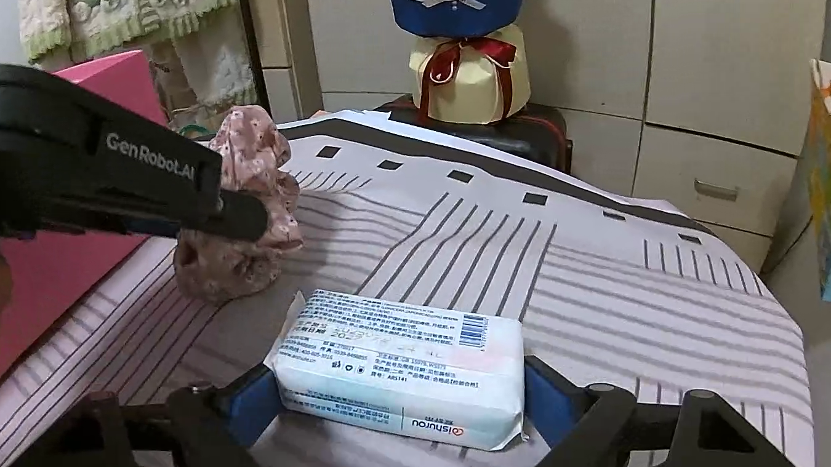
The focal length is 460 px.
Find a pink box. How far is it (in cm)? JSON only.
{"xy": [54, 267], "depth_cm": 20.5}
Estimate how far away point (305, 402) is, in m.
0.136
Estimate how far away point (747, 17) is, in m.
0.536
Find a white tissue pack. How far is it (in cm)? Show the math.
Pixel: (393, 367)
Edges: (387, 432), (407, 304)
Apparent size = sqrt((407 - 387)^2 + (432 - 304)^2) = 130 px
Actual size: about 4.1 cm
Depth = focal length * actual size / apparent size = 460 * 4.1 / 130 = 14.5 cm
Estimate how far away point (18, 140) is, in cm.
6.7
